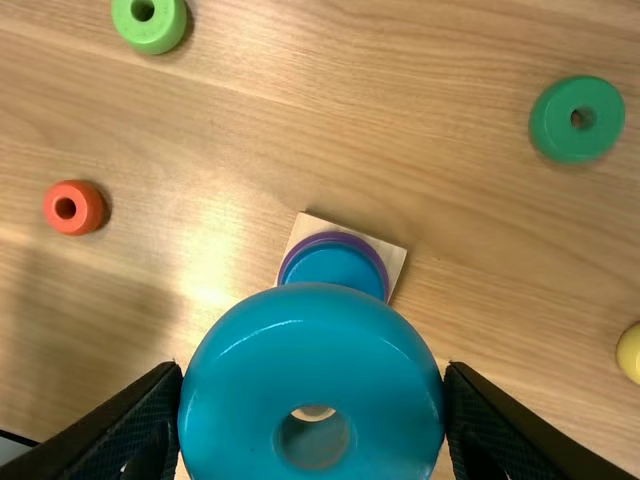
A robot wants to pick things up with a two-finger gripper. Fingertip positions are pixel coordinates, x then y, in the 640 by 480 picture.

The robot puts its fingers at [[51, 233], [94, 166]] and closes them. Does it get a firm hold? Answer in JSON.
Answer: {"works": true}

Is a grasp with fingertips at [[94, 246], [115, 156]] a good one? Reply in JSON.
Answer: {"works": false, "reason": "slips"}

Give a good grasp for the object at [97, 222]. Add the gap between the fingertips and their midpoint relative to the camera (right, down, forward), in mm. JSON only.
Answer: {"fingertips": [[76, 166], [86, 247]], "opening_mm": 65, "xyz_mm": [-187, -27, 309]}

